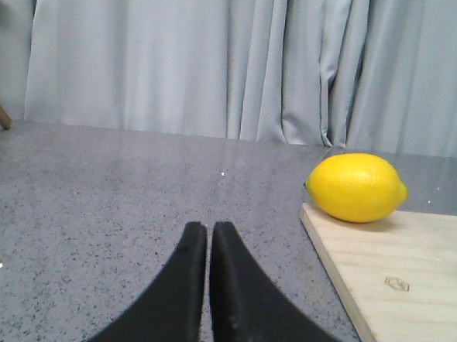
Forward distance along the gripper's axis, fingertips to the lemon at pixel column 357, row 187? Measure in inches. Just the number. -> 8
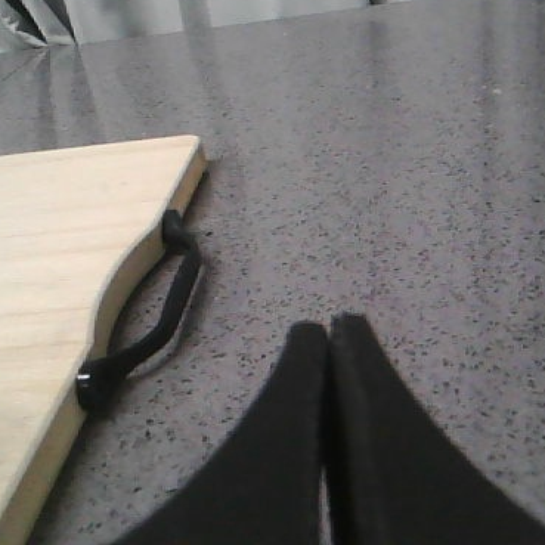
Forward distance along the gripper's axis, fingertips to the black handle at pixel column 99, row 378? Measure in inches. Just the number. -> 4
